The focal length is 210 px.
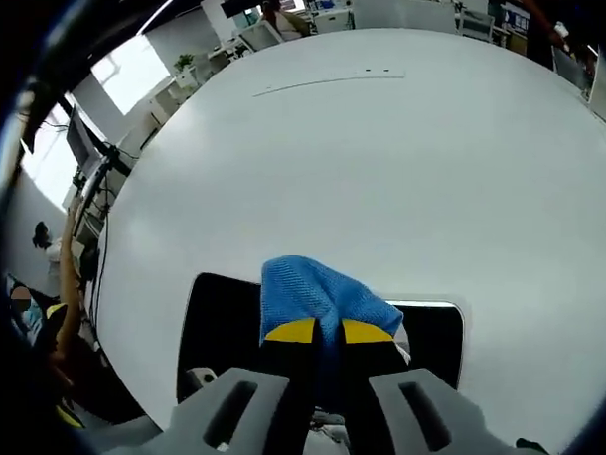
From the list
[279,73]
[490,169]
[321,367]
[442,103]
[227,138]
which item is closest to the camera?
[321,367]

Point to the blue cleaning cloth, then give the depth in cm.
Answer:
[320, 295], 10.9 cm

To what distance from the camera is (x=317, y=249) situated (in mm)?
165

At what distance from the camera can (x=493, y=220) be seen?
0.403ft

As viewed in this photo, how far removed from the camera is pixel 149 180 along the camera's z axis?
0.369 meters

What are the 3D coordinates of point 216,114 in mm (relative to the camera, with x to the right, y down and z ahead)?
(-201, -254, 395)

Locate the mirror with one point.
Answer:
[218,328]

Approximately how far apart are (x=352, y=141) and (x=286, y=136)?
0.294 feet

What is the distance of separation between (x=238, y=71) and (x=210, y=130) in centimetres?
46.8

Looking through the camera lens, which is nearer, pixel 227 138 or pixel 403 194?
pixel 403 194

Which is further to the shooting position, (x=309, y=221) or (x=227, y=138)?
(x=227, y=138)

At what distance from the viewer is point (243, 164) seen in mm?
253

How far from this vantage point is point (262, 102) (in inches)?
13.38

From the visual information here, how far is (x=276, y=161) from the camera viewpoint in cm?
23.4

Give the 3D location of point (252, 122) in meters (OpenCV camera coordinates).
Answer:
(-0.084, -0.171, 0.306)

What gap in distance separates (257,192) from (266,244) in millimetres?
66

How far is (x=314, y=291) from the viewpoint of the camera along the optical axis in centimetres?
11.1

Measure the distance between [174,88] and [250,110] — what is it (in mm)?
4282

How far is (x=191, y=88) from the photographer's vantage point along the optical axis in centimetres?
253.0
